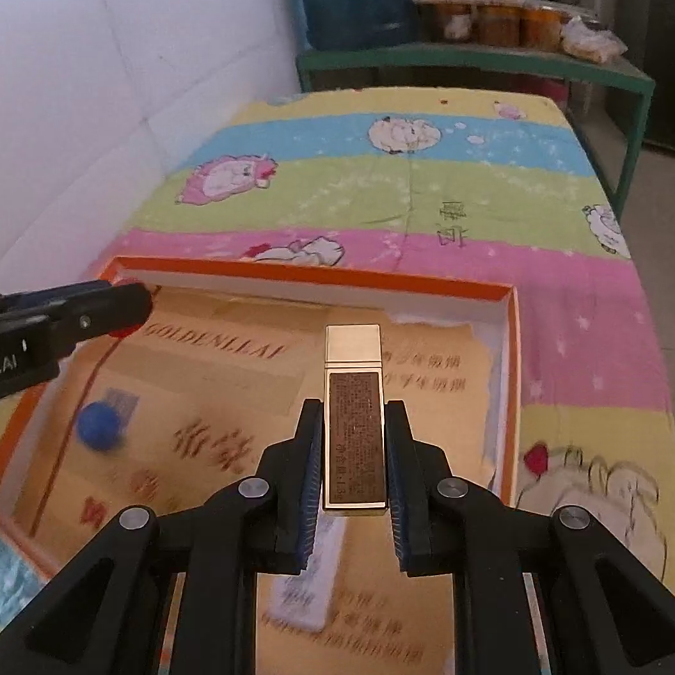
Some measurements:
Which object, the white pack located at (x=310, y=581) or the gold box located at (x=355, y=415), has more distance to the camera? In terms of distance to the camera, between the white pack located at (x=310, y=581) and the gold box located at (x=355, y=415) the larger belongs to the white pack.
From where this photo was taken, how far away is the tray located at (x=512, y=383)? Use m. In camera coordinates, the tray located at (x=512, y=383) has a depth of 0.178 m.
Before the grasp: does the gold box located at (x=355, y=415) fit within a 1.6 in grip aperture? Yes
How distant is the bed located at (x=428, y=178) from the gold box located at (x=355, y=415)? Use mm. Measured in 3D, the distance from the gold box located at (x=355, y=415) to the bed located at (x=428, y=178) is 295 mm.
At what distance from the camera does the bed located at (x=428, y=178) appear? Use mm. The bed located at (x=428, y=178) lies at roughly 355 mm from the camera.
